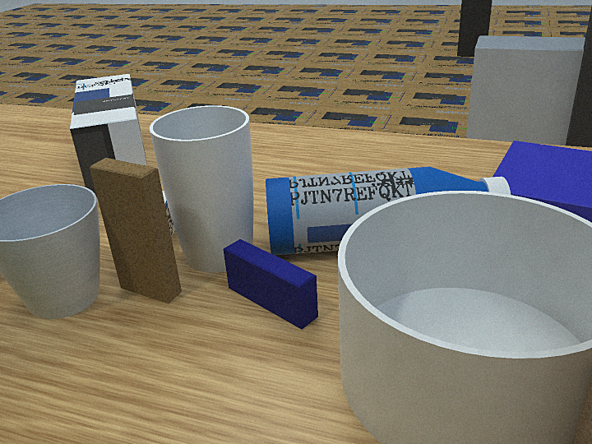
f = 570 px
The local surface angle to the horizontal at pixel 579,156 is 0°.
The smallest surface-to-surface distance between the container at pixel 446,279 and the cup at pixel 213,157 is 3.5 in.
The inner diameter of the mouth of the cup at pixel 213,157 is 2.2 in.
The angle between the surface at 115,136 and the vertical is 0°.
